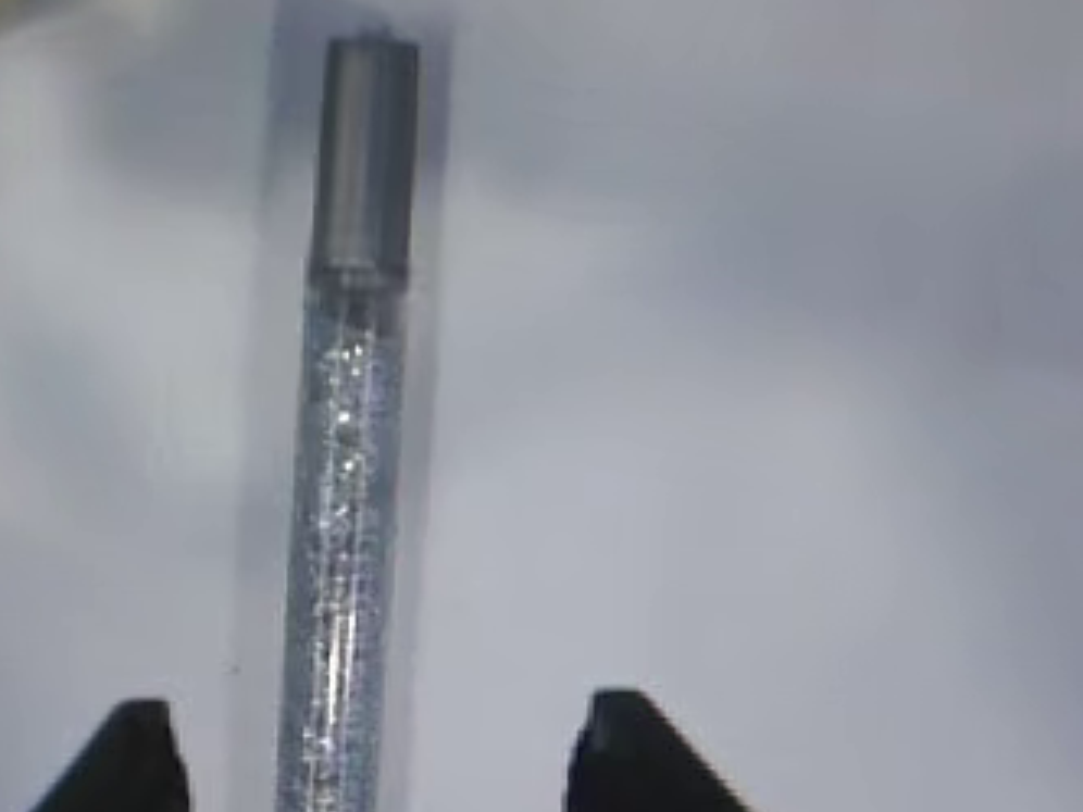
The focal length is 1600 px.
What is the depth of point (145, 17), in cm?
21.9
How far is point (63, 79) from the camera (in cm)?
22.1
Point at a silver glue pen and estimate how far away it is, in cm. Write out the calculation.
Position in the image: (350, 425)
Endpoints: (296, 495), (397, 501)
Apparent span = √((397 − 296)² + (501 − 495)²) = 101 px
True span ≈ 1.4 cm
Distance from the camera = focal length × true span ÷ apparent span = 1600 × 1.4 ÷ 101 = 22.2 cm
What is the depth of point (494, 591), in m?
0.228
